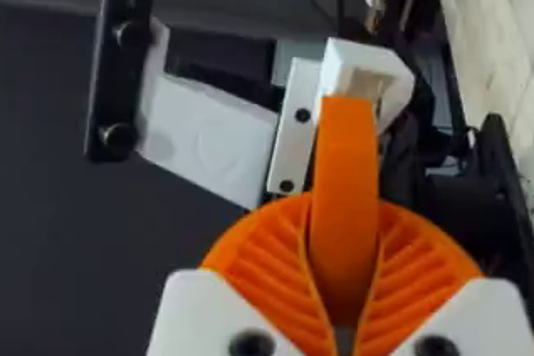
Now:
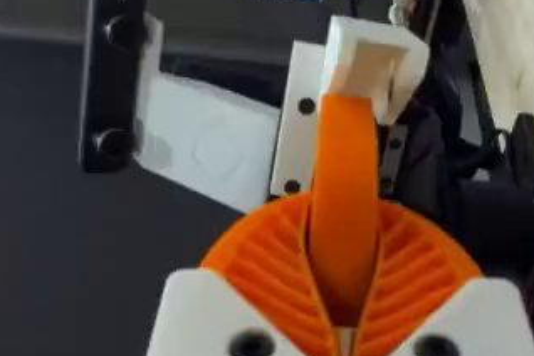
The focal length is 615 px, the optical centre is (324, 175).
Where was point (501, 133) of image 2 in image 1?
[471, 130]
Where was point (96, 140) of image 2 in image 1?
[103, 134]
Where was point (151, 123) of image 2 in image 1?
[154, 119]
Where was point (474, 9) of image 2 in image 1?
[450, 7]
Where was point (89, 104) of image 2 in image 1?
[97, 101]
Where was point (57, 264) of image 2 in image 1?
[27, 233]
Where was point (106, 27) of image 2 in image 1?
[117, 31]
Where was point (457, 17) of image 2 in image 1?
[432, 5]
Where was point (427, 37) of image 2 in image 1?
[403, 21]
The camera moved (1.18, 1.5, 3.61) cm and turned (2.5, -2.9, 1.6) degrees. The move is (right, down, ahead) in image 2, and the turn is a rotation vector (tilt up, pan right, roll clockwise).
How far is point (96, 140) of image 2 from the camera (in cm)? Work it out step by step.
Match in image 1: (103, 134)
Lens distortion: small
With the camera's turn undone = (103, 134) rotated by (-2.5, 2.9, -1.6) degrees = (137, 167)
Parallax in x = 137 - 96 = 41 px
Pixels from centre = 137 - 324 = -187 px
Depth = (focal length · move right - pixels from centre · move ahead) / parallax = (615 · 1.18 - (-187) · 3.61) / 41 = (725.7 - (-675.07)) / 41 = 1400.77 / 41 = 34.2 cm
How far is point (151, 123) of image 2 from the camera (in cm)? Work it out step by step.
Match in image 1: (154, 119)
Lens distortion: small
With the camera's turn undone = (154, 119) rotated by (-2.5, 2.9, -1.6) degrees = (186, 151)
Parallax in x = 186 - 151 = 35 px
Pixels from centre = 186 - 324 = -138 px
Depth = (focal length · move right - pixels from centre · move ahead) / parallax = (615 · 1.18 - (-138) · 3.61) / 35 = (725.7 - (-498.18)) / 35 = 1223.88 / 35 = 35.0 cm
